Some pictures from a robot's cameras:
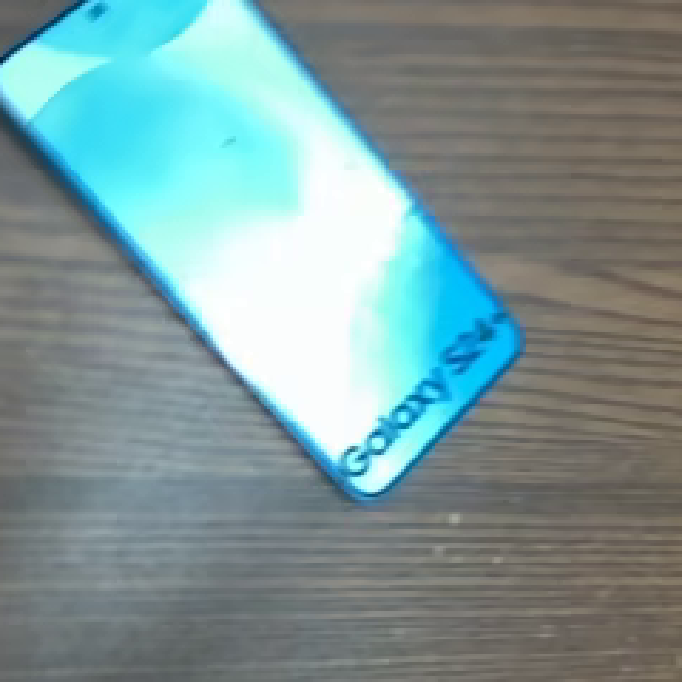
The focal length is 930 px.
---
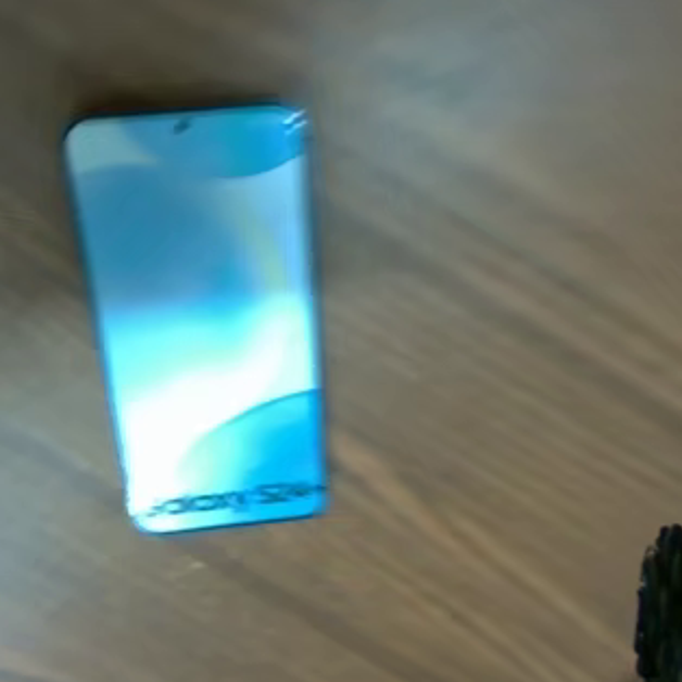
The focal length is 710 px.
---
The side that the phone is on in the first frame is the left.
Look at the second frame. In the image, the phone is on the left.
